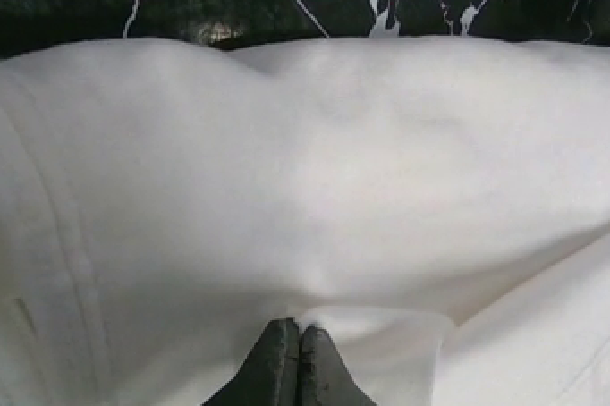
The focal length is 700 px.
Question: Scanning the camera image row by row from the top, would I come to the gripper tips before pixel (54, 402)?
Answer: Yes.

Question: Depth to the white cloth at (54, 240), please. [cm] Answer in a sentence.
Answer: Looking through the camera, the white cloth at (54, 240) is about 9 centimeters away.

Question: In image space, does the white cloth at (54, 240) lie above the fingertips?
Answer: Yes.

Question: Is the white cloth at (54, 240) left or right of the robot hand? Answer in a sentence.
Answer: With respect to the fingers, the white cloth at (54, 240) is located on the left.

